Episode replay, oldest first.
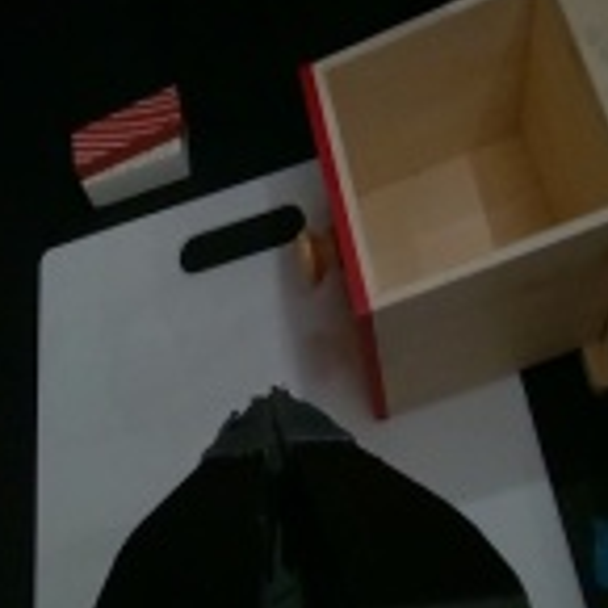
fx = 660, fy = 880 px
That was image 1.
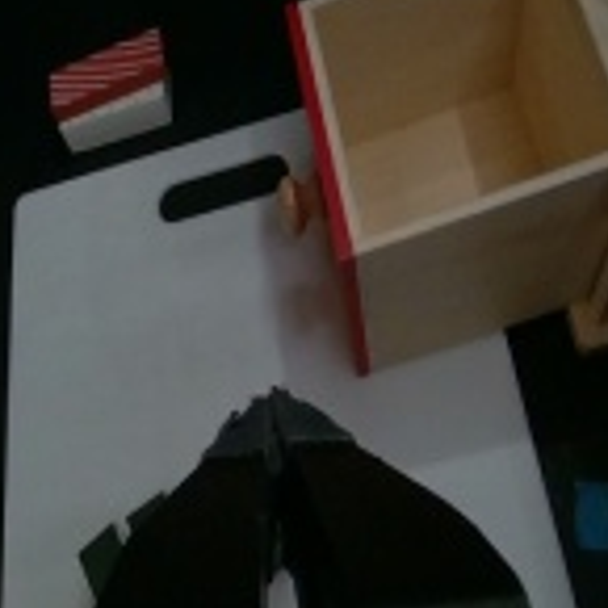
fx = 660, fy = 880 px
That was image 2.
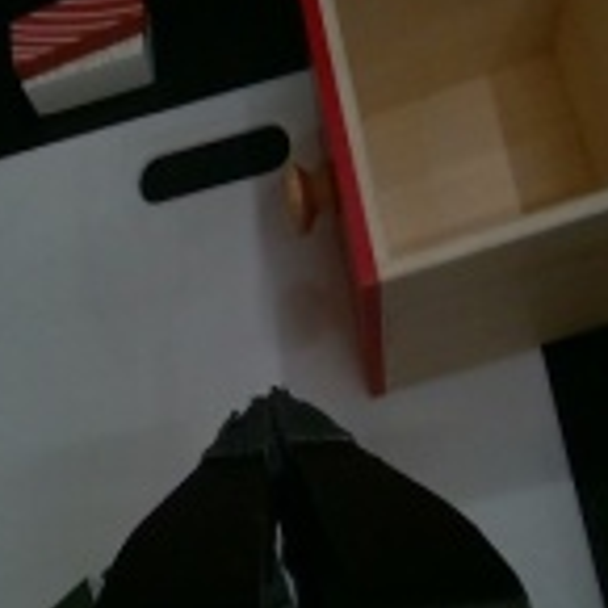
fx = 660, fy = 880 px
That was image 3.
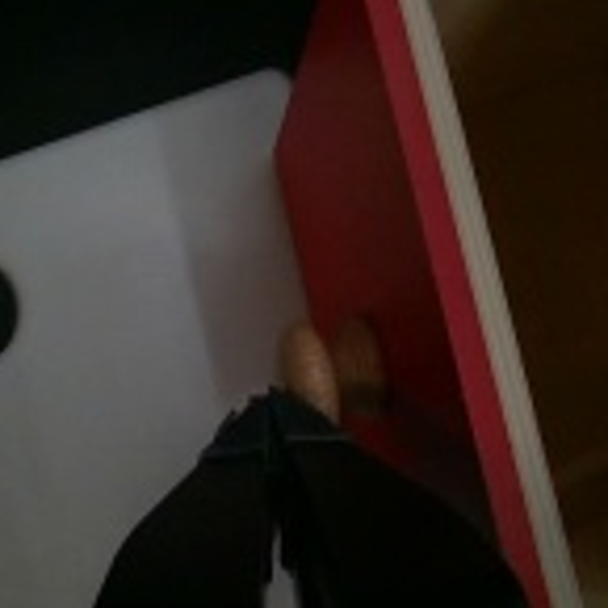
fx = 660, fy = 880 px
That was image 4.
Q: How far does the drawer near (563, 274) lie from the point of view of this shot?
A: Around 0.217 m.
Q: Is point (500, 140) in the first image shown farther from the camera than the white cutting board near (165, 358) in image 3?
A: Yes.
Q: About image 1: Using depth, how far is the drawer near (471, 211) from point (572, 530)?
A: Around 0.144 m.
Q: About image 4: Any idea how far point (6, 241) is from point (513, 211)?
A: Around 0.159 m.
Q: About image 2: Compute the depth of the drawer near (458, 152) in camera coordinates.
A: Around 0.388 m.
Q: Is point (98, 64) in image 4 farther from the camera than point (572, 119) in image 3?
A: No.
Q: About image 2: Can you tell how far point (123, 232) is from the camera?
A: Around 0.410 m.
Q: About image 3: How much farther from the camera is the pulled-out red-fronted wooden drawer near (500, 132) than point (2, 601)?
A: Around 0.045 m.
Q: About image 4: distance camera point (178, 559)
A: Around 0.081 m.
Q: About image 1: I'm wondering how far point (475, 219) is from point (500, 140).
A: Around 0.045 m.
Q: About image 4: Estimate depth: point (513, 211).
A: Around 0.218 m.
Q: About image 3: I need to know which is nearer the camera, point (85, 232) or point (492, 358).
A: Point (492, 358).
